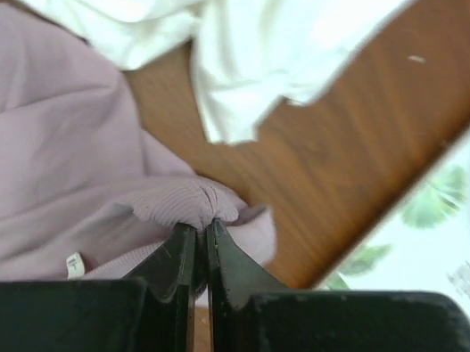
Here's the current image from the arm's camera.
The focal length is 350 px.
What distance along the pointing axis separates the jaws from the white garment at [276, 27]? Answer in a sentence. To be level with the white garment, the gripper must still advance 0.123 meters.
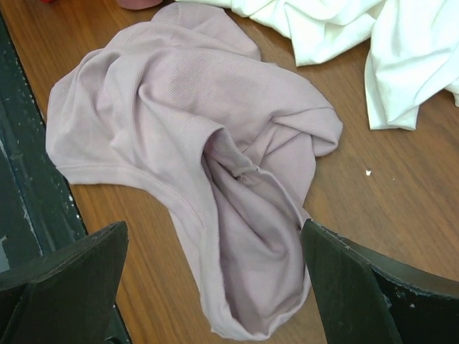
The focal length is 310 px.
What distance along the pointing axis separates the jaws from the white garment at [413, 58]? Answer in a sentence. To be level with the white garment at [413, 58], the gripper must still advance 0.140 meters.
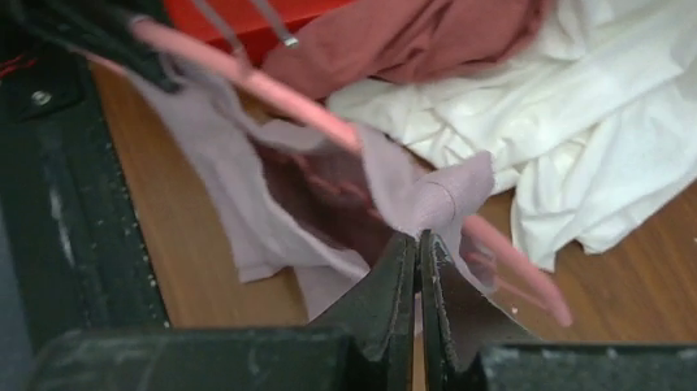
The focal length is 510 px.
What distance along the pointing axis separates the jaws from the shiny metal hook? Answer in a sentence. To be level with the shiny metal hook, the gripper must still advance 0.326 meters.
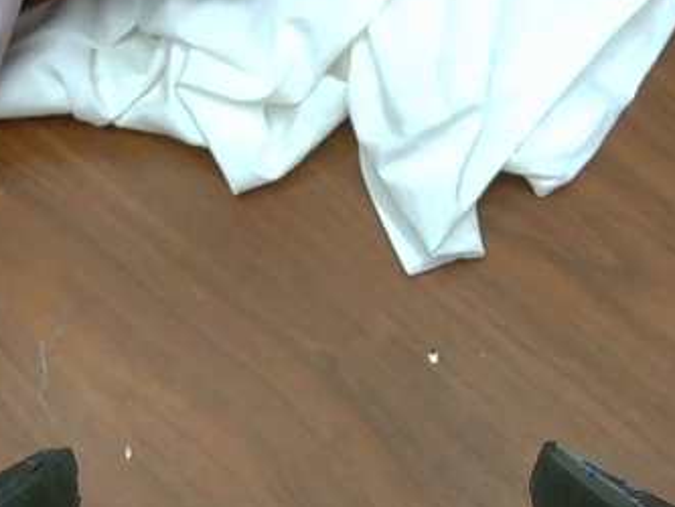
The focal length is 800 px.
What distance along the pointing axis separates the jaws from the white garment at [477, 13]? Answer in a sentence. To be level with the white garment, the gripper must still advance 0.240 meters.
